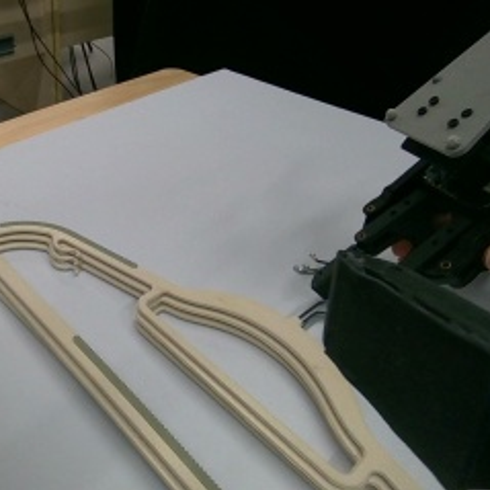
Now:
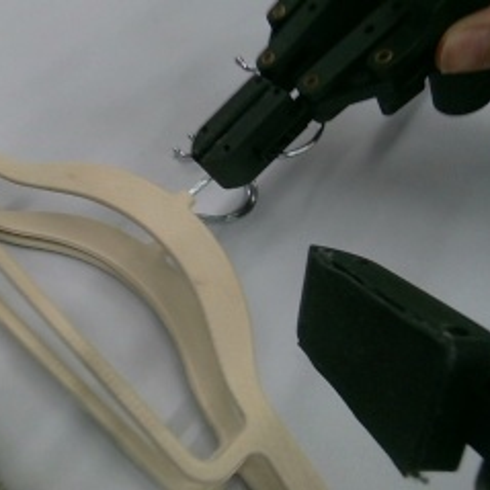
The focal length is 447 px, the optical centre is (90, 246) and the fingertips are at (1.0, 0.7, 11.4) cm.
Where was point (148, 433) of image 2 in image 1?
[302, 453]
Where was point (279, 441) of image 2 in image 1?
[390, 464]
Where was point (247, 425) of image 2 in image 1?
[367, 453]
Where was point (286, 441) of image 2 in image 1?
[394, 465]
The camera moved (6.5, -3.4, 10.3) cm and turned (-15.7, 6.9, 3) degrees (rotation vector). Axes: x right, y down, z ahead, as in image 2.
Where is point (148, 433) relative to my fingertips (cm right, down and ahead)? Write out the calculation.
In image 1: (302, 453)
Lens distortion: small
With the camera's turn undone = (302, 453) rotated by (15.7, -6.9, -3) degrees = (232, 304)
Disparity in y = 304 - 433 = -129 px
Pixels from centre = 304 - 246 = 58 px
Depth = (focal length × move down - pixels from centre × move ahead) / disparity = (447 × (-3.4) - 58 × 10.3) / (-129) = (-1519.8 - 597.4) / (-129) = -2117.2 / (-129) = 16.4 cm
Right of the camera = (x - centre x) × depth / focal length = (148 - 90) × 16.4 / 447 = 2.1 cm
Down from the camera = (y - centre y) × depth / focal length = (433 - 246) × 16.4 / 447 = 6.9 cm
Offset = (right, down, depth) - fingertips = (2.1, 6.9, 16.4) - (1.0, 0.7, 11.4) = (1.1, 6.2, 5.0) cm
Between the fingers? no
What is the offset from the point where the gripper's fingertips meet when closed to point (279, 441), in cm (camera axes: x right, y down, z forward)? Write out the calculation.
In image 1: (390, 464)
Lens distortion: small
With the camera's turn undone = (390, 464) rotated by (15.7, -6.9, -3) degrees = (304, 306)
Disparity in y = 306 - 441 = -135 px
Pixels from centre = 306 - 246 = 60 px
Depth = (focal length × move down - pixels from centre × move ahead) / disparity = (447 × (-3.4) - 60 × 10.3) / (-135) = (-1519.8 - 618) / (-135) = -2137.8 / (-135) = 15.8 cm
Right of the camera = (x - centre x) × depth / focal length = (279 - 90) × 15.8 / 447 = 6.7 cm
Down from the camera = (y - centre y) × depth / focal length = (441 - 246) × 15.8 / 447 = 6.9 cm
Offset = (right, down, depth) - fingertips = (6.7, 6.9, 15.8) - (1.0, 0.7, 11.4) = (5.7, 6.2, 4.4) cm
Between the fingers? no
